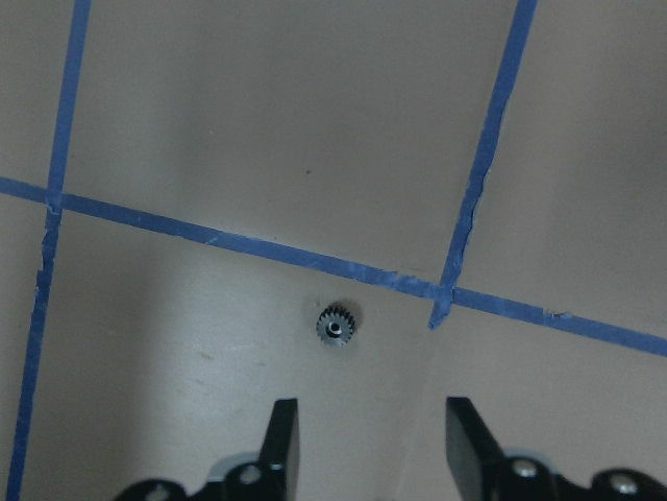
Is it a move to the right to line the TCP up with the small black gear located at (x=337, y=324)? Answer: no
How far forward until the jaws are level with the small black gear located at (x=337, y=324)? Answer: 12.4 cm
